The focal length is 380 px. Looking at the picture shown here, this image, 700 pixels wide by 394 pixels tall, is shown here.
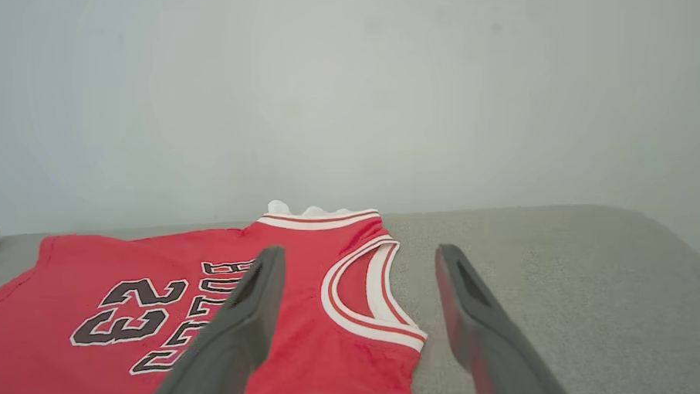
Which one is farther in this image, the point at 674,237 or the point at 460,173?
the point at 460,173

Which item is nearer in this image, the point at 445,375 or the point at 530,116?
the point at 445,375

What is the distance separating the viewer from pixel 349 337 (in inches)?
10.89

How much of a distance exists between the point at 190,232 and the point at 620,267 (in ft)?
1.528

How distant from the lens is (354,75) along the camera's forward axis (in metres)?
0.572

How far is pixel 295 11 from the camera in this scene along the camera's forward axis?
548 millimetres

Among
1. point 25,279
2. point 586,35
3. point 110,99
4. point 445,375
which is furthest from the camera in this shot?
point 110,99

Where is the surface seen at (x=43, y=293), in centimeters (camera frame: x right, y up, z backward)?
(-31.0, -9.8, -38.7)

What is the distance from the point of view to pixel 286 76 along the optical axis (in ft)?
1.924

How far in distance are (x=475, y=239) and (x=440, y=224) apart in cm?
5.2

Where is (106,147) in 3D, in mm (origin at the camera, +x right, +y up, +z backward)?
(-420, 84, -675)

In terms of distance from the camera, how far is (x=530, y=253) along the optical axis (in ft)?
1.189

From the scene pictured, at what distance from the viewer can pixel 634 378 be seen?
9.05 inches

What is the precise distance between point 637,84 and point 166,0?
687mm

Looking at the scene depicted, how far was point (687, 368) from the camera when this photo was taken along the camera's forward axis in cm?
23.3

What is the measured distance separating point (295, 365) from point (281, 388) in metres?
0.019

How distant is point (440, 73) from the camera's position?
1.819 feet

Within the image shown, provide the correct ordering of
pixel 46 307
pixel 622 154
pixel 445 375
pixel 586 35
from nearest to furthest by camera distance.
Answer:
pixel 445 375
pixel 46 307
pixel 586 35
pixel 622 154

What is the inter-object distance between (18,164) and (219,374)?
0.875 meters

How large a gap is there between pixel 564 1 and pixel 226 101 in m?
0.507

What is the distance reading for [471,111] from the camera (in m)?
0.570

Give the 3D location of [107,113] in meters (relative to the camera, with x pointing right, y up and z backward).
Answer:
(-0.400, 0.138, -0.647)

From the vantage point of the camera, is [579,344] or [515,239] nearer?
[579,344]
